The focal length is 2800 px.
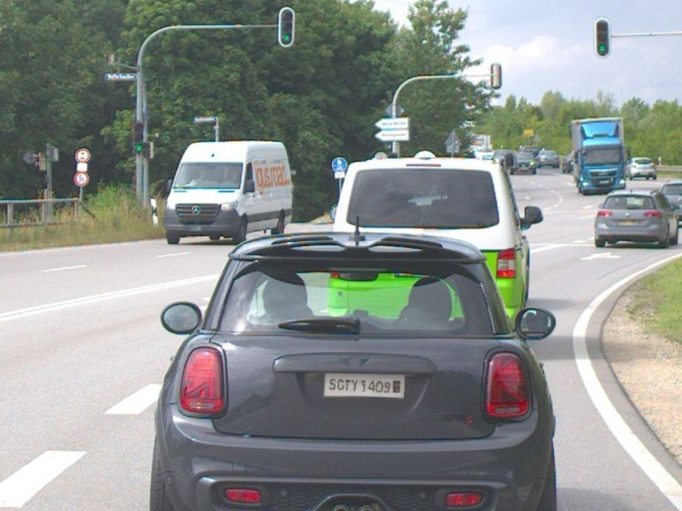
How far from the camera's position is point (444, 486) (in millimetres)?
11226

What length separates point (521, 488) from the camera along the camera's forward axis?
11.2 metres

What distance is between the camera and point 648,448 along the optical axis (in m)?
17.9

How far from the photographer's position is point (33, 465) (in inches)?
633

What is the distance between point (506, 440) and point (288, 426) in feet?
2.91

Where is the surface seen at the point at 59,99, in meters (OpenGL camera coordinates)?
(-8.01, 4.43, -79.28)

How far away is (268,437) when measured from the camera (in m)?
11.3

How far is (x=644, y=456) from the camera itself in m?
17.3

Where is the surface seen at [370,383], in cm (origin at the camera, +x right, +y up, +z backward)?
(12, -51, -1120)

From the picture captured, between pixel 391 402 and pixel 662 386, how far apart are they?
13.0 meters

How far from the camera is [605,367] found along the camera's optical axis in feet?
82.8

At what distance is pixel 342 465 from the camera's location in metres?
10.9

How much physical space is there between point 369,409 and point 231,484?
0.63 m

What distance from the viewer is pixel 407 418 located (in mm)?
11247

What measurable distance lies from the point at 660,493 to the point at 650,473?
3.18ft

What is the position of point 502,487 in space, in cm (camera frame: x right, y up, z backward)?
(65, -92, -1120)
